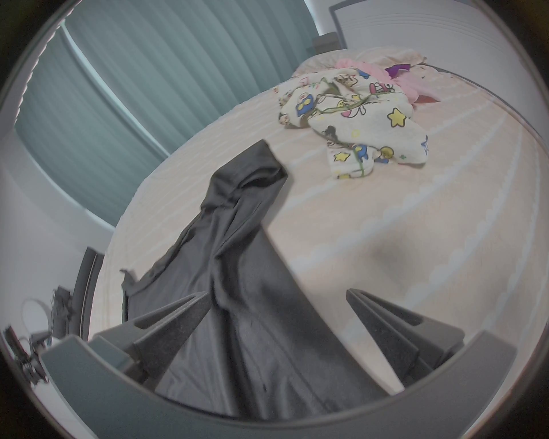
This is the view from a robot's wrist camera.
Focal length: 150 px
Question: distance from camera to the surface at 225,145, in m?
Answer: 0.428

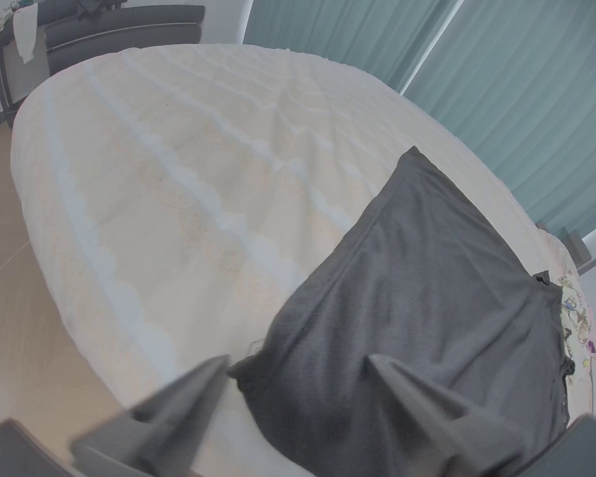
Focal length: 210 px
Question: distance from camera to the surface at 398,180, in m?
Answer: 0.244

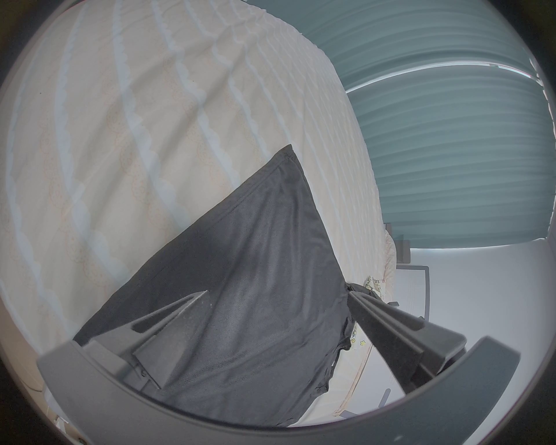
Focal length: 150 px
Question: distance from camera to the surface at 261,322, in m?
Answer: 0.188

